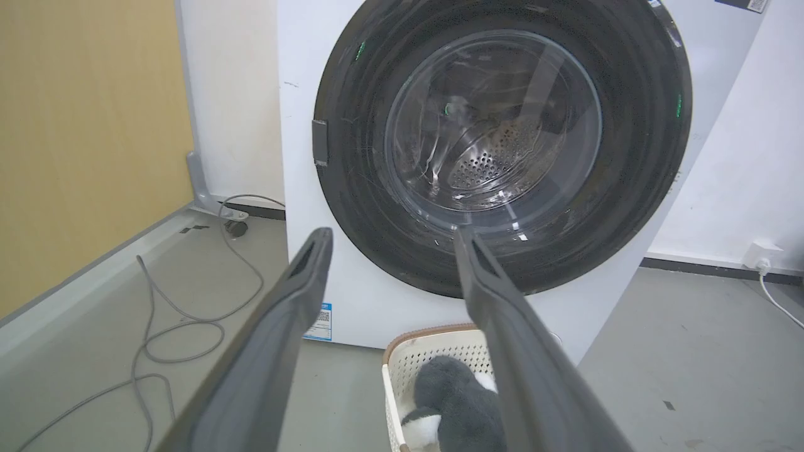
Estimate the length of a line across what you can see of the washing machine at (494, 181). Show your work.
Actual size ≈ 60.5 cm
Endpoints: (284, 181), (683, 181)
Apparent size = 683 − 284 = 399 px
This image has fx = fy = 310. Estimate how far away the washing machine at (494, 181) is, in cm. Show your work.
Depth = focal length × actual size ÷ apparent size = 310 × 60.5 ÷ 399 = 47.0 cm
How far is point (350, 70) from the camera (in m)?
0.383
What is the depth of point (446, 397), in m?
0.502
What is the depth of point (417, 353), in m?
0.565
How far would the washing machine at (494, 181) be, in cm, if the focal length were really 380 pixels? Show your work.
Depth = focal length × actual size ÷ apparent size = 380 × 60.5 ÷ 399 = 57.6 cm
